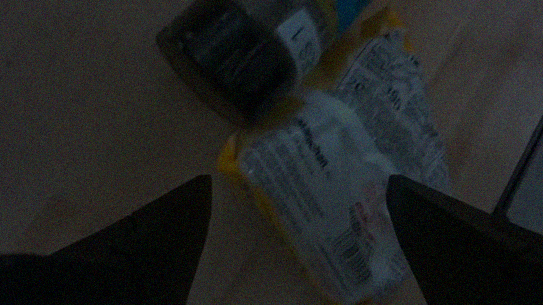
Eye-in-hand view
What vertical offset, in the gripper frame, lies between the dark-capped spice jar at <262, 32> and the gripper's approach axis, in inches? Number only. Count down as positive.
-2.0
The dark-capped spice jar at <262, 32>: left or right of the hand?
left
